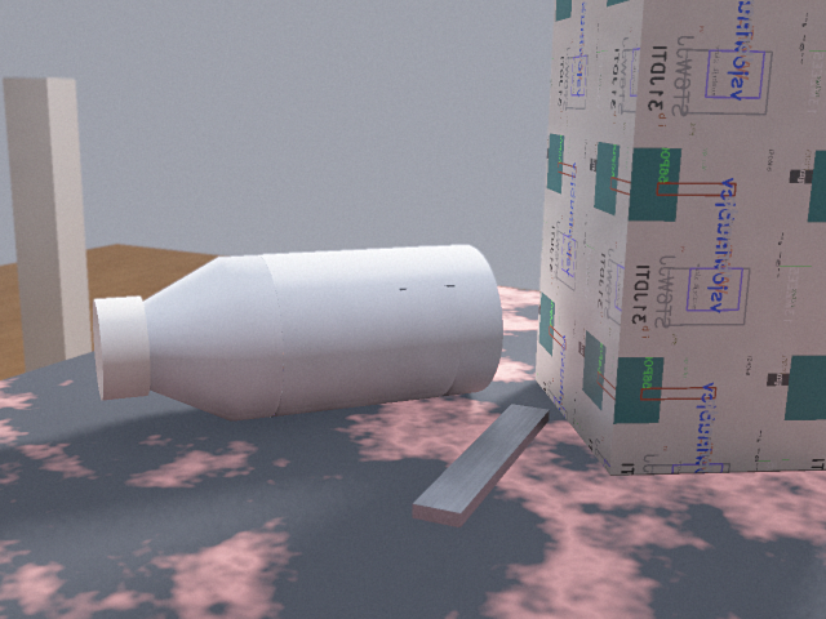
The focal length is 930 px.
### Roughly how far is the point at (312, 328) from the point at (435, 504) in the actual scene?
0.073 meters

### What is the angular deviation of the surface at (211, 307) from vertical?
36°

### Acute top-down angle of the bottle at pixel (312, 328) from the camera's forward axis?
67°

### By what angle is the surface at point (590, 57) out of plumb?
0°

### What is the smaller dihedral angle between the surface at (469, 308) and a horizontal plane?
67°

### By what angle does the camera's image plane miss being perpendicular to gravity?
77°

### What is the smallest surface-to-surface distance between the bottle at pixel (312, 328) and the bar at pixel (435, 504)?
0.011 meters

